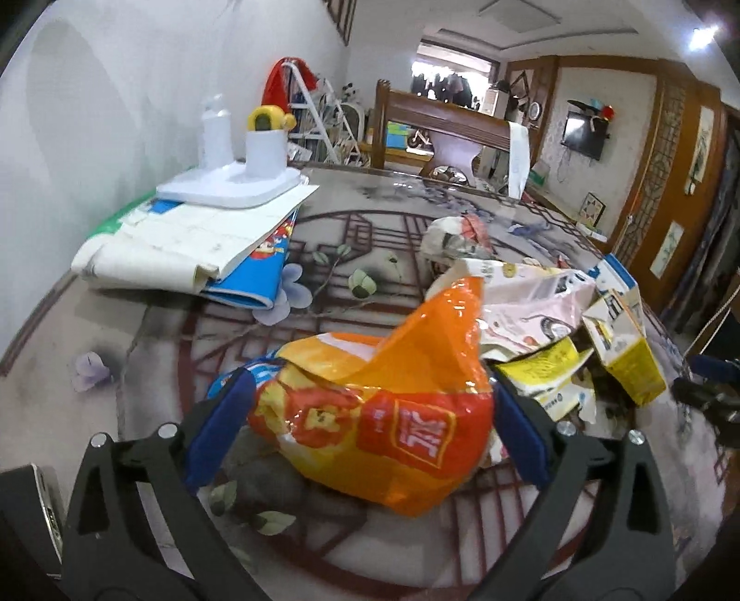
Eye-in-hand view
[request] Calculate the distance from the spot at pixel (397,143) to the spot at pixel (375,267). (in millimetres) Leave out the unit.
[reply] 1723
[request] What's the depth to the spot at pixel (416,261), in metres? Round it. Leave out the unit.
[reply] 0.30
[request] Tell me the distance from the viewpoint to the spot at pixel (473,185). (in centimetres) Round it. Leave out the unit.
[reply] 65
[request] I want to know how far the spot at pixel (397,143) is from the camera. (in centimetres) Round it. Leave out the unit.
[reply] 170
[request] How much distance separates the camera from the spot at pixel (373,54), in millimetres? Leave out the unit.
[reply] 2500
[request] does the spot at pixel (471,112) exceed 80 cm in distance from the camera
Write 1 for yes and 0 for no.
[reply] 0
